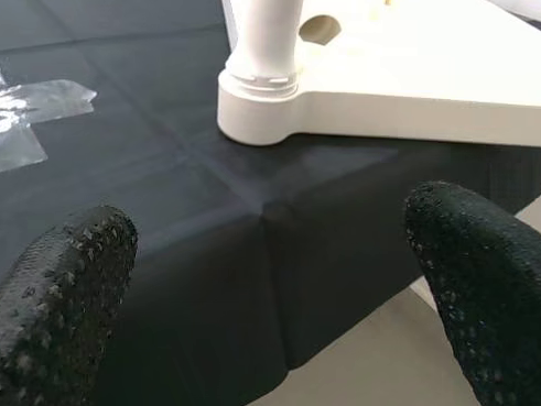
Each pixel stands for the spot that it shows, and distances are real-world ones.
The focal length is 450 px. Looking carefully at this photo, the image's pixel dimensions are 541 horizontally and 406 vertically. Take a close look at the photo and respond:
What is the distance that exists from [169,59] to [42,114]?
0.426 ft

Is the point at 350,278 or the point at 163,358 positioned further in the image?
the point at 350,278

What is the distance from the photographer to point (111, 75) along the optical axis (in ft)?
1.122

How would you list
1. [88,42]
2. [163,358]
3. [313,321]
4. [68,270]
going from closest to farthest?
[68,270] → [163,358] → [313,321] → [88,42]

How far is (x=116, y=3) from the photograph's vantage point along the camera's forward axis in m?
0.462

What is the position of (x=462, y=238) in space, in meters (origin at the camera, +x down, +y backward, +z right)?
(0.006, -0.082, 0.034)

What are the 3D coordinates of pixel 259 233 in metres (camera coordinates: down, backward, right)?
(0.017, -0.246, -0.006)

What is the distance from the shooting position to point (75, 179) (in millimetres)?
245

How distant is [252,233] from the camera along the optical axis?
0.244 meters

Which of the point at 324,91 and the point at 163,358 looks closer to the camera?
the point at 163,358

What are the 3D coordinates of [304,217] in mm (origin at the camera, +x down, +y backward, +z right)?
(8, -261, 19)

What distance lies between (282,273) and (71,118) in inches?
6.84

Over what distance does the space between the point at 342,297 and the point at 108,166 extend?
0.557ft

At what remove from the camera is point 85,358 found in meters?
0.072

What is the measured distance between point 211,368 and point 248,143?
139 millimetres

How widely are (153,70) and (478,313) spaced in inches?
13.19

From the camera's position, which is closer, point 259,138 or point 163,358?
point 163,358

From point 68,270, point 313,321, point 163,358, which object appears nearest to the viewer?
point 68,270

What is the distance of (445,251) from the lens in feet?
0.286

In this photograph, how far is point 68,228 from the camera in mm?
79

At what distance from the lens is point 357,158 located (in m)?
0.303

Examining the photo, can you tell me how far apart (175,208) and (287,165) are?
81 millimetres

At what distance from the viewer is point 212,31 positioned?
1.449ft
